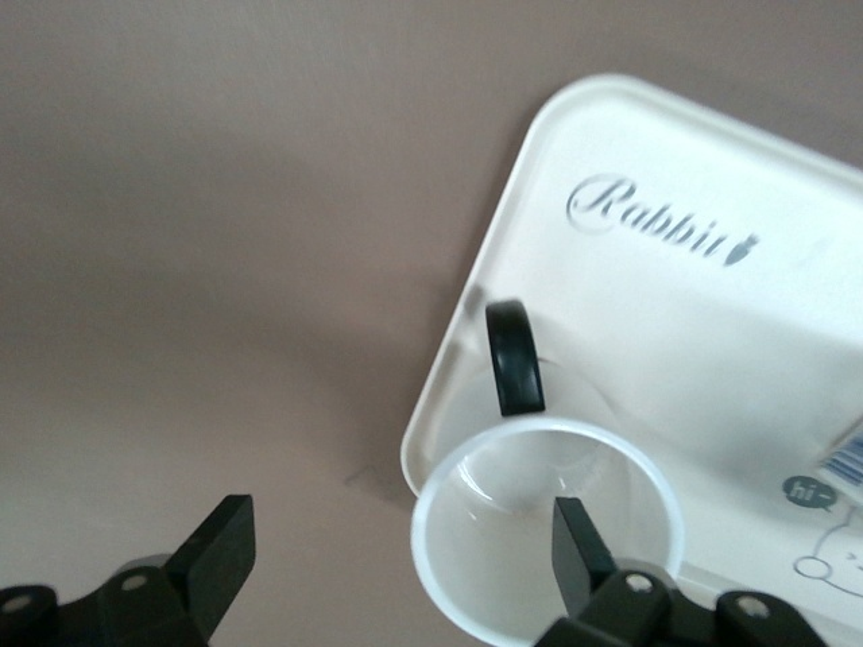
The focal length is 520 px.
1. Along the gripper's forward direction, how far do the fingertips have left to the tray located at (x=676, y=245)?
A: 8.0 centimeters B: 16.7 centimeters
A
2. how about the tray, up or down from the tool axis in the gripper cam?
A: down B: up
B
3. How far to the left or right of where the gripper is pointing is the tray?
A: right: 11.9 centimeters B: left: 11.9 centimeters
A
